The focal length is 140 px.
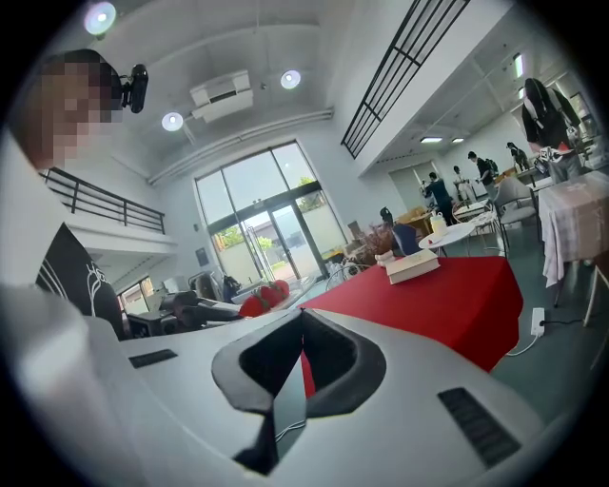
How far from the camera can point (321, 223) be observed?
401.6 cm

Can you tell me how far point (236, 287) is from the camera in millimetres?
3061

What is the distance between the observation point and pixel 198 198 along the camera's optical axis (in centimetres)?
352.8

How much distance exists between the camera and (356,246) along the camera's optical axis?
339.4cm

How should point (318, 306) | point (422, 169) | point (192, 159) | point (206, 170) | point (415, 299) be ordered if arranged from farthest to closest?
1. point (422, 169)
2. point (206, 170)
3. point (192, 159)
4. point (318, 306)
5. point (415, 299)

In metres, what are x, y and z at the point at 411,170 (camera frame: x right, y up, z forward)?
(3.986, 2.625, 4.298)

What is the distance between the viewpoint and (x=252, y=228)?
3.788m

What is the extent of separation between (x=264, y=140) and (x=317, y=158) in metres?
1.727

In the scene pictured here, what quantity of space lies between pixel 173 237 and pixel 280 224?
3065 mm

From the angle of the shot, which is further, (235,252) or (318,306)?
(235,252)

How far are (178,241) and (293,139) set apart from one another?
4603 millimetres

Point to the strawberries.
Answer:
[266,298]

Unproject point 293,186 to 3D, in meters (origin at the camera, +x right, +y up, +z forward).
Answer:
(-0.312, 1.580, 4.014)

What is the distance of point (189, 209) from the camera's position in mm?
3332

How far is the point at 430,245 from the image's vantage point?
86.9 centimetres

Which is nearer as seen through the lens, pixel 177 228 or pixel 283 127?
pixel 177 228

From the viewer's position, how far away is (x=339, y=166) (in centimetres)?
396.0

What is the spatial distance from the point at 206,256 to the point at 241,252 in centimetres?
91.9
